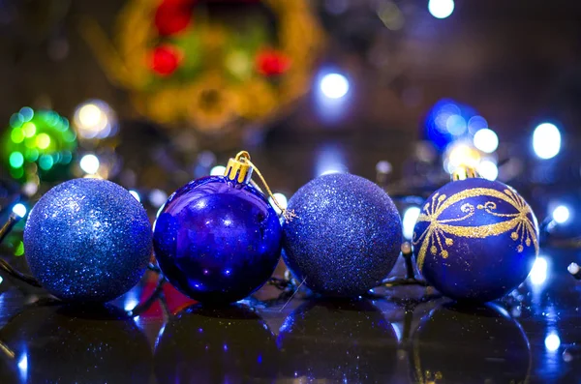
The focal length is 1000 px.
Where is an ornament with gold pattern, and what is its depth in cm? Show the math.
Location: (475, 238)
Edge pixels: (474, 172), (474, 301)
Apparent span = 301 - 172 = 129 px
Physical span ≈ 6.2 cm
Distance from the camera = focal length * physical span / apparent span = 1000 * 6.2 / 129 = 48.1 cm
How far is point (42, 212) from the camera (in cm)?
46.5
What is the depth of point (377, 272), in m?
0.49
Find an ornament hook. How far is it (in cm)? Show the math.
Location: (248, 173)
Edge pixels: (230, 159), (294, 218)
Apparent span = sqrt((294 - 230)^2 + (218 - 159)^2) = 87 px
Physical span ≈ 4.2 cm
Distance from the camera = focal length * physical span / apparent span = 1000 * 4.2 / 87 = 48.3 cm
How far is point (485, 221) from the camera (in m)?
0.47
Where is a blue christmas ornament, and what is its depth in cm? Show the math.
Location: (219, 237)
Edge pixels: (199, 301), (244, 152)
Apparent span = sqrt((244 - 199)^2 + (301 - 152)^2) = 156 px
Physical span ≈ 7.3 cm
Distance from the camera = focal length * physical span / apparent span = 1000 * 7.3 / 156 = 46.8 cm
